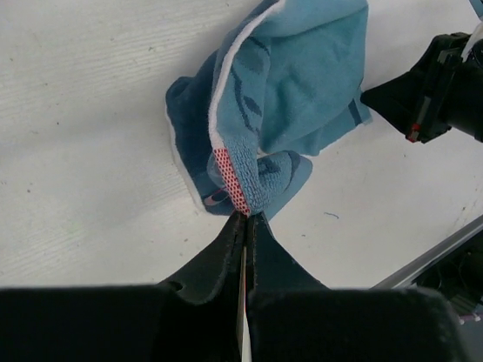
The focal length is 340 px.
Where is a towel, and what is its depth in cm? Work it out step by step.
Location: (274, 97)
Endpoints: (186, 183), (366, 17)
Apparent size = √((366 − 186)² + (183 − 17)²) = 245 px
Real size ≈ 25.1 cm
Depth = focal length × real size ÷ apparent size = 340 × 25.1 ÷ 245 = 34.8 cm
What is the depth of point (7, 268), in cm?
28.3
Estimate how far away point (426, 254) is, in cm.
51.2
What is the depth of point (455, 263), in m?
0.524
